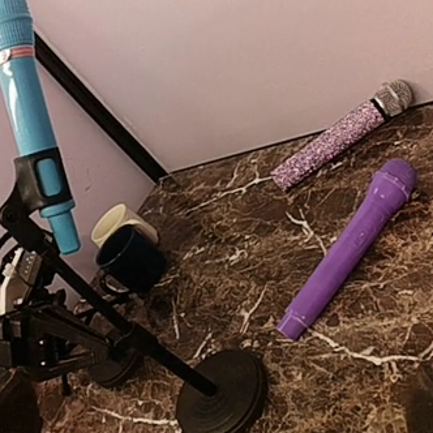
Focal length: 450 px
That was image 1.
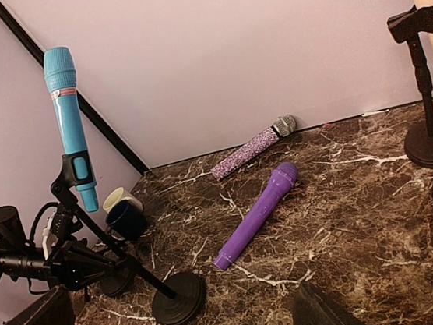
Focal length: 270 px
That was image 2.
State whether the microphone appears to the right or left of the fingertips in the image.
right
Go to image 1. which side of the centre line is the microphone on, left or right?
left
